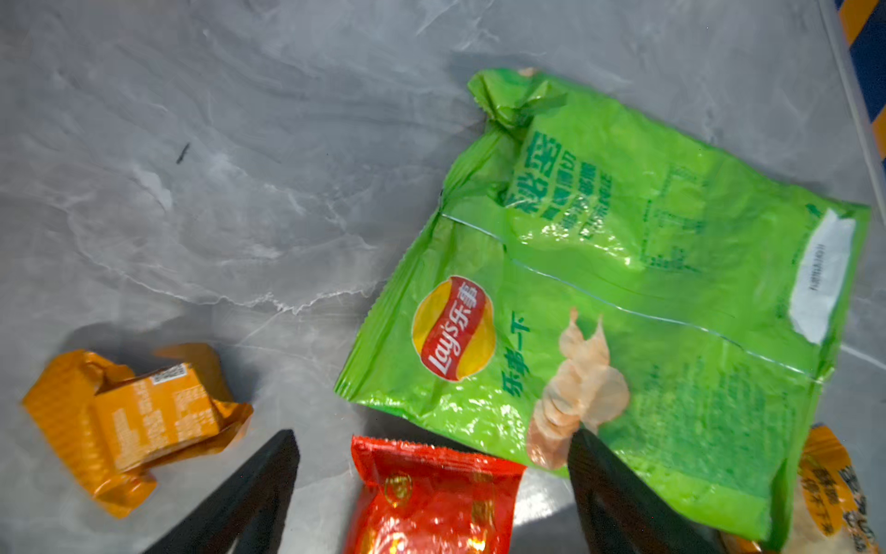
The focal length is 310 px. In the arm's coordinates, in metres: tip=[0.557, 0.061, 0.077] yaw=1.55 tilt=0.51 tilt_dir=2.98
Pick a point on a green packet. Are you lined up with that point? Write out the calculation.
Green packet: at (595, 212)
Spot straight below the gripper: (422, 401)
Gap right in the picture ≈ 0.083 m
Gap up in the picture ≈ 0.078 m
Picture right, in the arm's axes = (cos(yaw), sin(yaw)) = (cos(1.55), sin(1.55)) = (0.021, 1.000)
Picture up, in the arm's axes = (-sin(yaw), cos(yaw)) = (-1.000, 0.021)
Move = gap right * picture right + gap up * picture up = 0.083 * (0.021, 1.000) + 0.078 * (-1.000, 0.021) = (-0.076, 0.085) m
Target = tip + move = (0.557, 0.061) + (-0.076, 0.085) = (0.481, 0.146) m
Distance to move = sqrt((-0.076)^2 + 0.085^2) = 0.114 m
Lined up (within 0.02 m)? 0.114 >= 0.02, so no
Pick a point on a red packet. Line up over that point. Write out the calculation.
Red packet: at (438, 497)
Spot straight below the gripper: (422, 401)
Gap right in the picture ≈ 0.008 m
Gap up in the picture ≈ -0.043 m
Picture right, in the arm's axes = (cos(yaw), sin(yaw)) = (cos(1.55), sin(1.55)) = (0.021, 1.000)
Picture up, in the arm's axes = (-sin(yaw), cos(yaw)) = (-1.000, 0.021)
Move = gap right * picture right + gap up * picture up = 0.008 * (0.021, 1.000) + (-0.043) * (-1.000, 0.021) = (0.043, 0.007) m
Target = tip + move = (0.557, 0.061) + (0.043, 0.007) = (0.600, 0.068) m
Distance to move = sqrt(0.043^2 + 0.007^2) = 0.044 m
Lined up already (within 0.02 m)? 0.044 >= 0.02, so no
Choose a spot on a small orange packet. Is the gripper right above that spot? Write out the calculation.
Small orange packet: at (121, 424)
Spot straight below the gripper: (422, 401)
Gap right in the picture ≈ -0.122 m
Gap up in the picture ≈ -0.008 m
Picture right, in the arm's axes = (cos(yaw), sin(yaw)) = (cos(1.55), sin(1.55)) = (0.021, 1.000)
Picture up, in the arm's axes = (-sin(yaw), cos(yaw)) = (-1.000, 0.021)
Move = gap right * picture right + gap up * picture up = -0.122 * (0.021, 1.000) + (-0.008) * (-1.000, 0.021) = (0.005, -0.122) m
Target = tip + move = (0.557, 0.061) + (0.005, -0.122) = (0.562, -0.061) m
Distance to move = sqrt(0.005^2 + (-0.122)^2) = 0.122 m
Lined up (within 0.02 m)? 0.122 >= 0.02, so no
